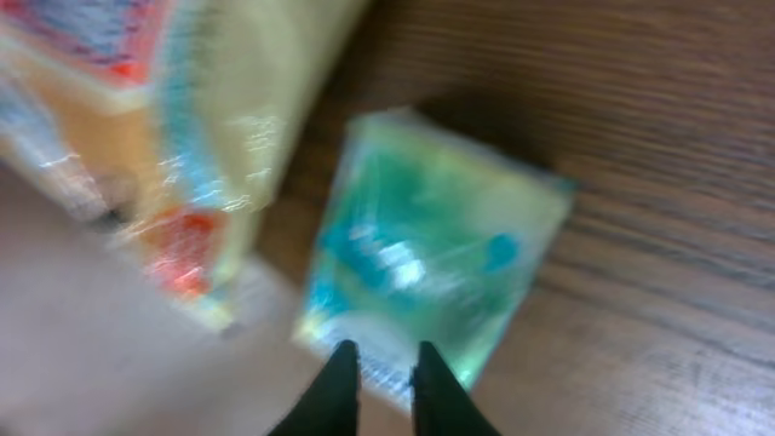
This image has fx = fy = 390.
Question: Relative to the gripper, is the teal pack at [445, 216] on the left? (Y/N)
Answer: N

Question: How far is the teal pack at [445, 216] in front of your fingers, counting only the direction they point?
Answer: 1.6 centimeters

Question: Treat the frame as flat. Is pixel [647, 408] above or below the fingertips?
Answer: below

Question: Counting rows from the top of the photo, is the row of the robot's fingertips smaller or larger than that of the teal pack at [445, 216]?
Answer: larger

